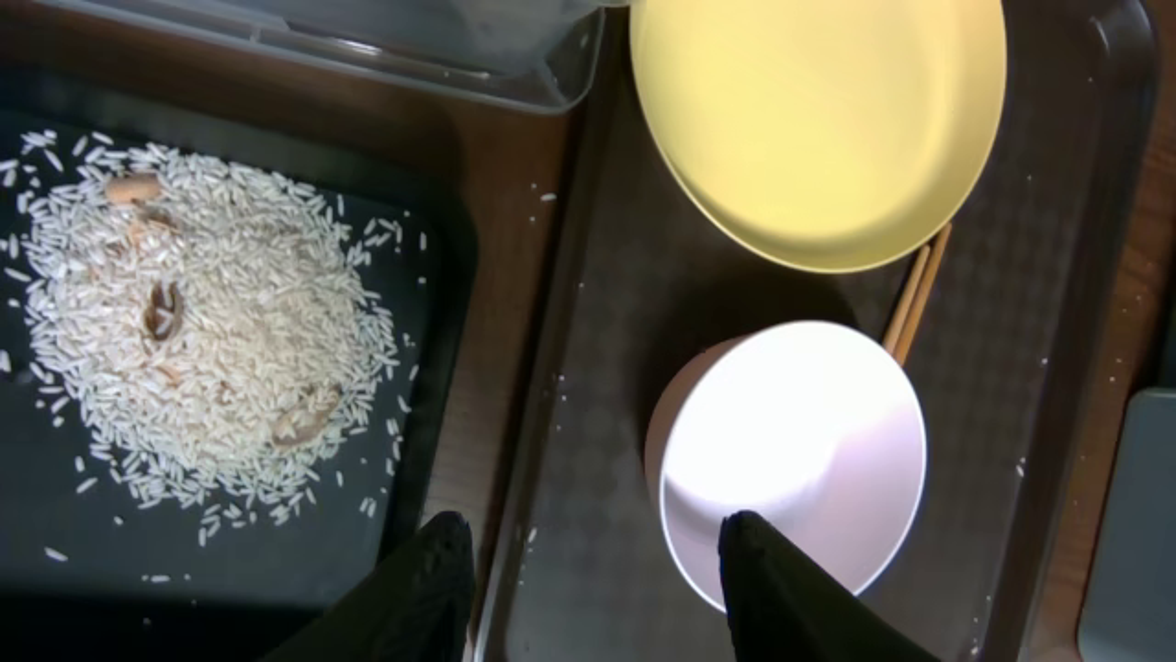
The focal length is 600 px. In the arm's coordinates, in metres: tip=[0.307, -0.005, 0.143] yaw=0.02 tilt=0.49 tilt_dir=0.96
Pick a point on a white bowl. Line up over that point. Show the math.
White bowl: at (785, 438)
Where the gripper would land: (475, 393)
Gap right in the picture ≈ 0.140 m
Gap up in the picture ≈ -0.027 m
Picture right, in the arm's axes = (cos(yaw), sin(yaw)) = (cos(0.02), sin(0.02)) = (1.000, 0.020)
Picture up, in the arm's axes = (-sin(yaw), cos(yaw)) = (-0.020, 1.000)
Move = gap right · picture right + gap up · picture up = 0.140 · (1.000, 0.020) + (-0.027) · (-0.020, 1.000) = (0.141, -0.024) m
Goal = tip + move = (0.307, -0.005) + (0.141, -0.024) = (0.448, -0.029) m
Distance to move = √(0.141² + (-0.024)²) = 0.143 m
Already lined up (within 0.02 m)? 0.143 ≥ 0.02, so no
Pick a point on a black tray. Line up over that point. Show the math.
Black tray: at (664, 291)
Where the gripper would land: (475, 393)
Gap right in the picture ≈ 0.080 m
Gap up in the picture ≈ 0.040 m
Picture right, in the arm's axes = (cos(yaw), sin(yaw)) = (cos(0.02), sin(0.02)) = (1.000, 0.020)
Picture up, in the arm's axes = (-sin(yaw), cos(yaw)) = (-0.020, 1.000)
Move = gap right · picture right + gap up · picture up = 0.080 · (1.000, 0.020) + 0.040 · (-0.020, 1.000) = (0.079, 0.042) m
Goal = tip + move = (0.307, -0.005) + (0.079, 0.042) = (0.386, 0.037) m
Distance to move = √(0.079² + 0.042²) = 0.089 m
Already lined up (within 0.02 m)? 0.089 ≥ 0.02, so no
